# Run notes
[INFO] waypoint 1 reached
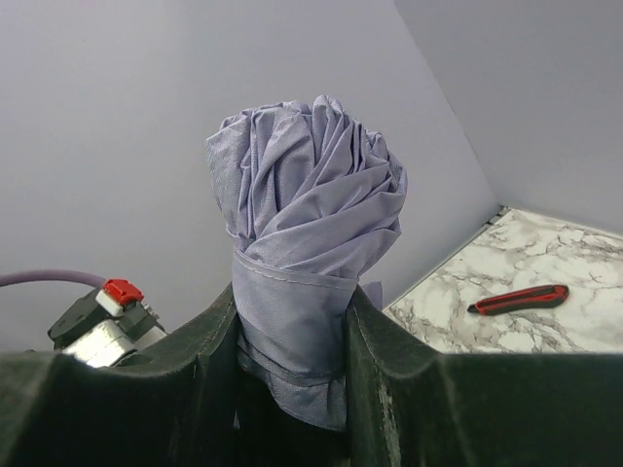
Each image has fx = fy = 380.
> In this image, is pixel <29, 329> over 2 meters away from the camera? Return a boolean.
false
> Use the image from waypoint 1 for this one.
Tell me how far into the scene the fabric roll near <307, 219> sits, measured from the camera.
~0.104 meters
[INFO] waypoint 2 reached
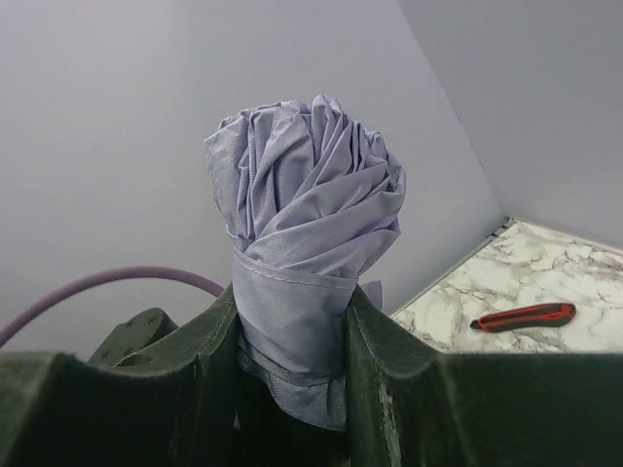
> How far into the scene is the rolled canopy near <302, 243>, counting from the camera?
~0.102 meters
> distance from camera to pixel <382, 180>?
~0.115 meters
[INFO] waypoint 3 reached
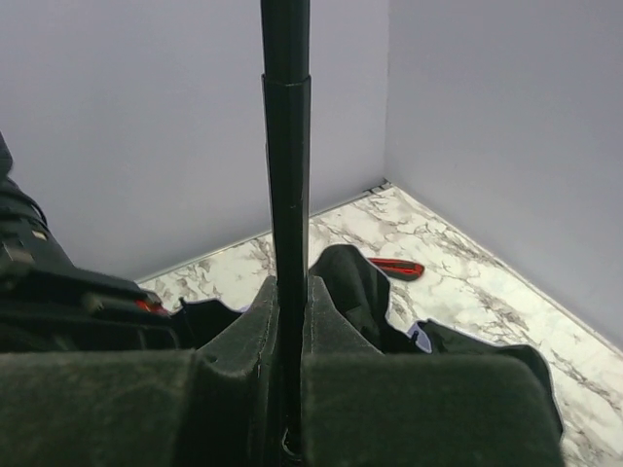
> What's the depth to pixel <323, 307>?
~0.109 meters
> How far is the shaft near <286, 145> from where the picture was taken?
~0.072 meters
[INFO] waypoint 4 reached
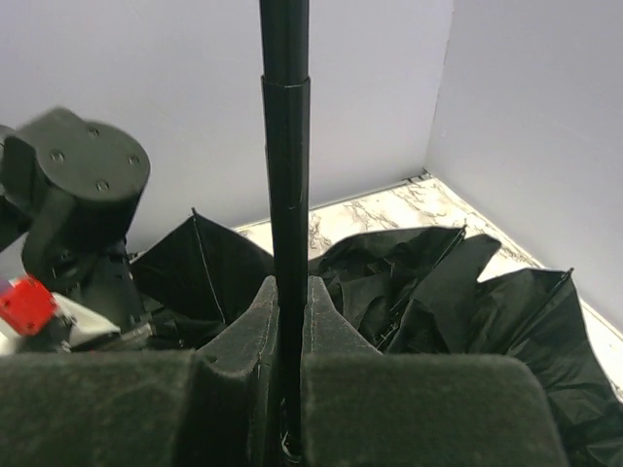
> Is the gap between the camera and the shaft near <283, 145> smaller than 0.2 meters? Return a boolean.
true
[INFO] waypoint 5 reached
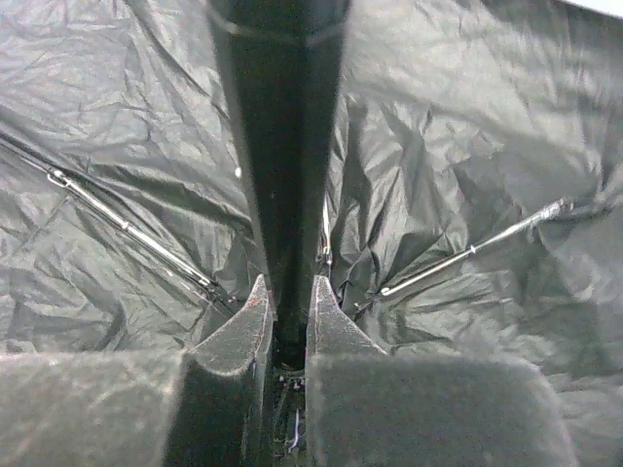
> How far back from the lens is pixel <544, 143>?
~0.309 meters
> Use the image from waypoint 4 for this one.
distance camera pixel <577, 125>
~0.569 meters
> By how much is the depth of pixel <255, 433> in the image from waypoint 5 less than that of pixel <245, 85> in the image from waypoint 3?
0.596 meters
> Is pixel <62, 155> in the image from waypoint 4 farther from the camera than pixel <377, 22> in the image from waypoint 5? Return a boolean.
false
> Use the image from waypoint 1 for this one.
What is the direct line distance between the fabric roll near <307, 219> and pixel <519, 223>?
~0.826 meters
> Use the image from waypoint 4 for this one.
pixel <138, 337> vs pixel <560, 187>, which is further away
pixel <560, 187>
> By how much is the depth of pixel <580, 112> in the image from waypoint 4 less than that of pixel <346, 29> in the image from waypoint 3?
0.146 meters
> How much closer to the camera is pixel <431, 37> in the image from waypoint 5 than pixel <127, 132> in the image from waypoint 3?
0.277 meters
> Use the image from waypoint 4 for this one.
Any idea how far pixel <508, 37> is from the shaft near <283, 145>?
~0.722 meters
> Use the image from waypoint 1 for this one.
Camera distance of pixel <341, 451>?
~0.112 meters
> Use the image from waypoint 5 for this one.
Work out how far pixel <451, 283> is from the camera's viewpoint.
~0.281 meters
